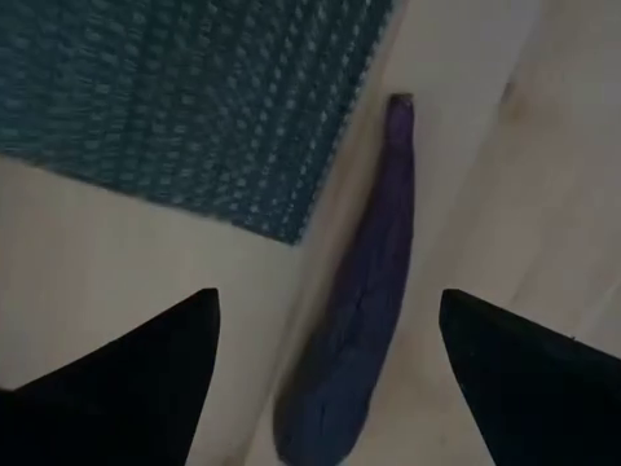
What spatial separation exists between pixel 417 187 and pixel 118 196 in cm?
12.0

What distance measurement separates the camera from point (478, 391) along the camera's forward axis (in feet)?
0.29

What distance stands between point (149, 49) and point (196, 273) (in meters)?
0.09

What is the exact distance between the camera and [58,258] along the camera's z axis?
0.555 feet

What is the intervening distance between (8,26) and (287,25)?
0.302 ft

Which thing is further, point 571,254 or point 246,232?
point 571,254

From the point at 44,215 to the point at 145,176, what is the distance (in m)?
0.04

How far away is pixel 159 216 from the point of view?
167 mm

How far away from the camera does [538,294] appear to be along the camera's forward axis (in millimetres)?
207

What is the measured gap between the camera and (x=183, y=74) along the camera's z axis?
5.73 inches

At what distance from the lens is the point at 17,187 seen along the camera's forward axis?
156mm

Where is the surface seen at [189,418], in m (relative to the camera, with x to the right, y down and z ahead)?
(-0.025, 0.038, 0.084)

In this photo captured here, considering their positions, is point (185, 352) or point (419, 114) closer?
point (185, 352)

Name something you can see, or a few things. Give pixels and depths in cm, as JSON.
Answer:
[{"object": "purple eggplant", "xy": [371, 311], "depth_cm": 17.5}]

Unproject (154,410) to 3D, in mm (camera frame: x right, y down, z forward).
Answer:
(-26, 29, 68)

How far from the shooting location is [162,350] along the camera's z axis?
70 mm

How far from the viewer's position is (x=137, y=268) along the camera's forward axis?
175mm

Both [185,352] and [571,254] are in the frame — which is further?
[571,254]
